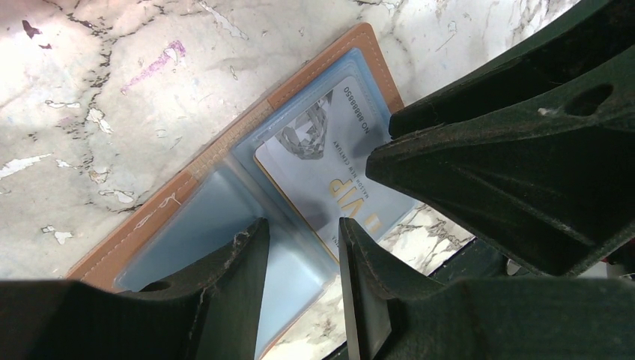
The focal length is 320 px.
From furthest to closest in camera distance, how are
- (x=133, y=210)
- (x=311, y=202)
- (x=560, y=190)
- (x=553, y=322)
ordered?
(x=311, y=202)
(x=133, y=210)
(x=560, y=190)
(x=553, y=322)

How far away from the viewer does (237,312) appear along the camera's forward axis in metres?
0.09

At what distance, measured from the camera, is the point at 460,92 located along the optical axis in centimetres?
12.5

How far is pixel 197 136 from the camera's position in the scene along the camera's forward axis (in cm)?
12.7

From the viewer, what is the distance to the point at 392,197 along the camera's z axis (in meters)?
0.18

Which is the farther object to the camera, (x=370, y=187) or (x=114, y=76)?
(x=370, y=187)

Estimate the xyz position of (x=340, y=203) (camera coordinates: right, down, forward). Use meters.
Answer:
(0.010, 0.010, 0.163)

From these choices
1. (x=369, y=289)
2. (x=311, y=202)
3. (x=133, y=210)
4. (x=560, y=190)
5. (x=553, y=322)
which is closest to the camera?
(x=553, y=322)

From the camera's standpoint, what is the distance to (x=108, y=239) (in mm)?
119

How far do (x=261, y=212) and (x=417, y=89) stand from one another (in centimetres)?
11.0

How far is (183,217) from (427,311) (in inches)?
4.37

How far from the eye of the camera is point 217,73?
124 millimetres

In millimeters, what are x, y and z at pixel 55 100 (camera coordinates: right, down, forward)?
(-84, -26, 101)

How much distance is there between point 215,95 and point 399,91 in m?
0.10

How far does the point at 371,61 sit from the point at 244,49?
61mm

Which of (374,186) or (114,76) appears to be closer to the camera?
(114,76)

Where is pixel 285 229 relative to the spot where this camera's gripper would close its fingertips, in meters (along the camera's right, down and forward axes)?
(-0.010, 0.003, 0.007)

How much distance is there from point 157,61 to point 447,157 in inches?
4.19

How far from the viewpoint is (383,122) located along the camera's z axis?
162 millimetres

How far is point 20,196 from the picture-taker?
103 millimetres

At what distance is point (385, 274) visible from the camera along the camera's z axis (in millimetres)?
82

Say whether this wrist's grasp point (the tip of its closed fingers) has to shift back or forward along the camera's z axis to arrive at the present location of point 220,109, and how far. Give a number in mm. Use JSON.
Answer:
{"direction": "back", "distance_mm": 21}

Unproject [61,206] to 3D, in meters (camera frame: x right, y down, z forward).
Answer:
(-0.089, 0.008, 0.110)

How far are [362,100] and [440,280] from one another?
0.18m

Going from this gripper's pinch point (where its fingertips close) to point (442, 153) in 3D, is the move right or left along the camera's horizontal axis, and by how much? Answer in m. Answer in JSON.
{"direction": "right", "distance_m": 0.049}

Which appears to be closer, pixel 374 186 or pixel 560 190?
pixel 560 190

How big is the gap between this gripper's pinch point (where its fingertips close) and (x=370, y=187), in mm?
42
